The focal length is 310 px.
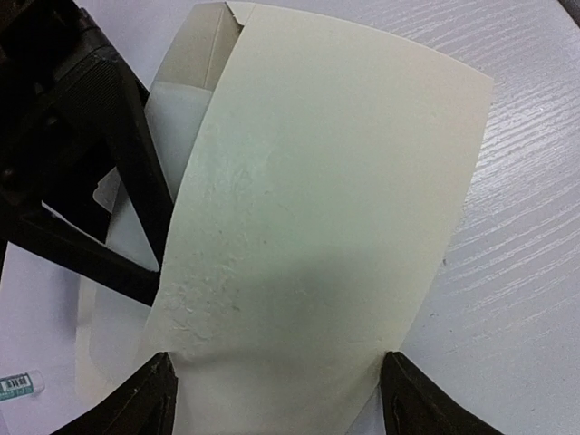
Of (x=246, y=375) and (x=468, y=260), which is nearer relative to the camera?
(x=468, y=260)

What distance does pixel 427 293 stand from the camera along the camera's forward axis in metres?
0.092

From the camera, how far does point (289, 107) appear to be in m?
0.101

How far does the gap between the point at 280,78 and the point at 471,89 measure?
0.069 m

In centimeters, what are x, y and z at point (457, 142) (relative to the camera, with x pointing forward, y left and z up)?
(9.0, -5.9, 2.3)

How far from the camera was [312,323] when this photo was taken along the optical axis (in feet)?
0.328

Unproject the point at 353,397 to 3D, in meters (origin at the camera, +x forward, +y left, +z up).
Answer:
(0.097, -0.026, -0.067)

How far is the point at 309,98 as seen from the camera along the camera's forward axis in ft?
0.326

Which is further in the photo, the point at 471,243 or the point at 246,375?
the point at 246,375

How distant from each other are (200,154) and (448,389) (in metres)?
0.123

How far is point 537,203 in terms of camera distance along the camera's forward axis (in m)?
0.079

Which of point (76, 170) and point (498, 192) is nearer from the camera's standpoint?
point (498, 192)

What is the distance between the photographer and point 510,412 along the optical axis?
0.074 meters

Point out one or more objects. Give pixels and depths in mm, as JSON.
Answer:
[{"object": "envelope", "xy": [335, 227], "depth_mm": 97}]

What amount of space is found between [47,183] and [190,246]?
0.053 meters

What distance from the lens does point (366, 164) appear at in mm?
95

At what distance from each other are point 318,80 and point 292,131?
0.81 inches

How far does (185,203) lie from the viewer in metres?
0.104
